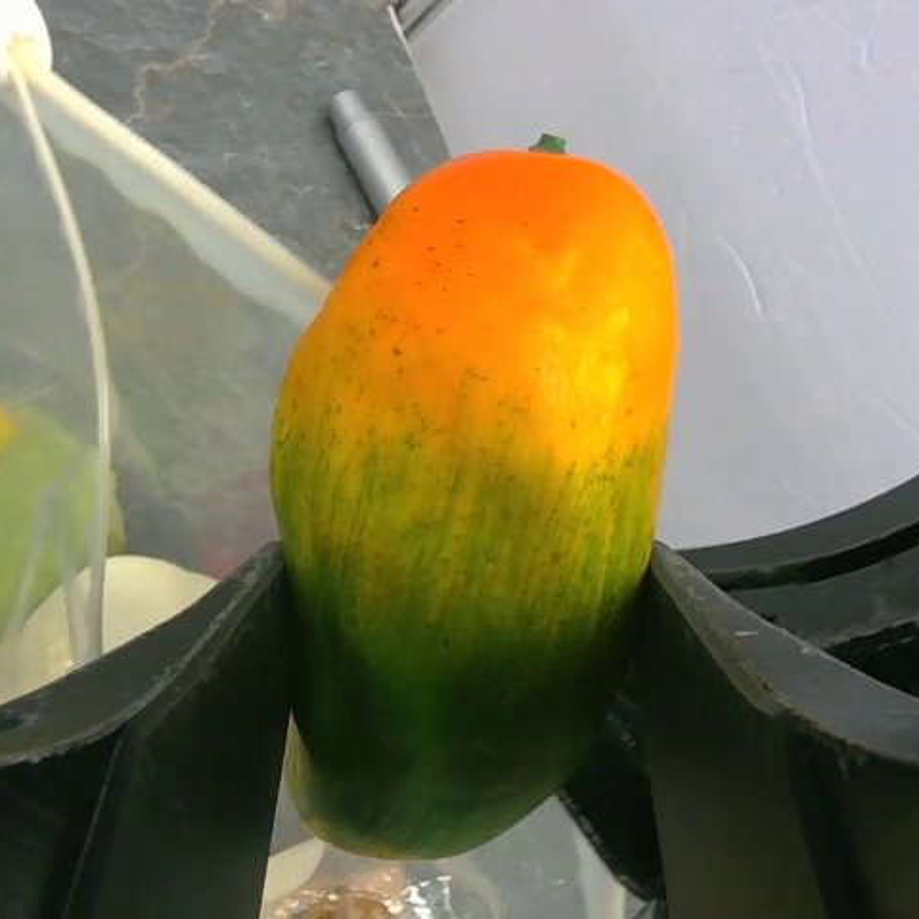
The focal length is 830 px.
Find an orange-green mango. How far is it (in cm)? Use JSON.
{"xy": [470, 479], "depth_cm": 10.7}
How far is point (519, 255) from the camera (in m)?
0.110
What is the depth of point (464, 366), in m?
0.106
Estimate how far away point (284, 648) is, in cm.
12.0
